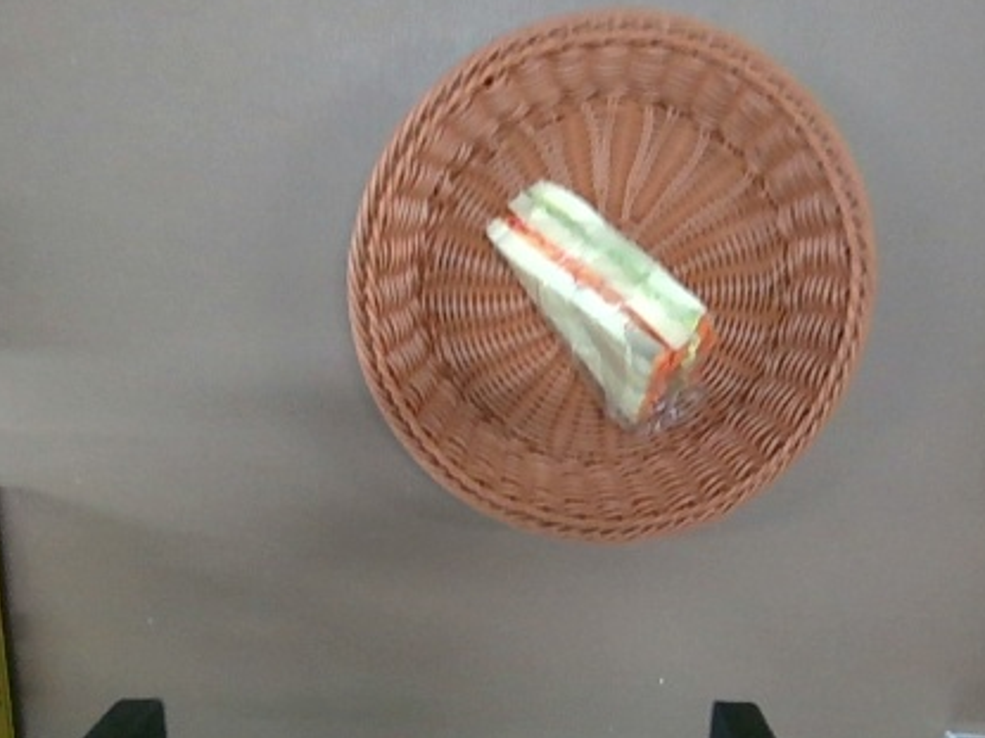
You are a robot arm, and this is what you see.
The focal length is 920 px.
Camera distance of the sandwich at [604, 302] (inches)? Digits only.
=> 18.3
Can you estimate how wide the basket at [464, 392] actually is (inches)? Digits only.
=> 11.5
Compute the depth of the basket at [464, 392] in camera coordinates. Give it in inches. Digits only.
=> 22.3
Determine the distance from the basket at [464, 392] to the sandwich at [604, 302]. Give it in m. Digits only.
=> 0.134
